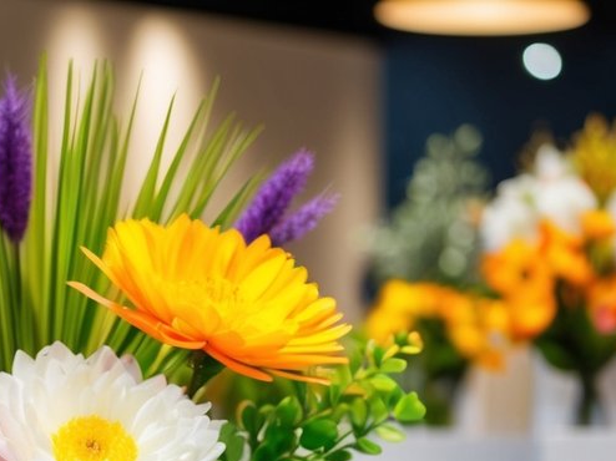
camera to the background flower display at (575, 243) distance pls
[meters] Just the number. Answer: 3.838
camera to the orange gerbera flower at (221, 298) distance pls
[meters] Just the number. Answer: 1.715
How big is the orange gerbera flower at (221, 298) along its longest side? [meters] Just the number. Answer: 0.158
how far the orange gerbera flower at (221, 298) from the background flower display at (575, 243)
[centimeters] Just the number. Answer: 221.7
